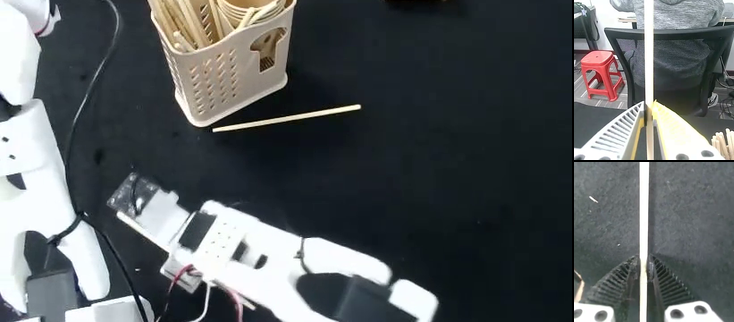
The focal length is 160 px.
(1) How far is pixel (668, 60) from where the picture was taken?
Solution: 663 millimetres
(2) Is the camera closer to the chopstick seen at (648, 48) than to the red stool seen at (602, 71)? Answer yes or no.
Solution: Yes
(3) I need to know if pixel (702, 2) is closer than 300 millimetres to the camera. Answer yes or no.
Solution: No
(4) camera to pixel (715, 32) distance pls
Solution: 554 millimetres
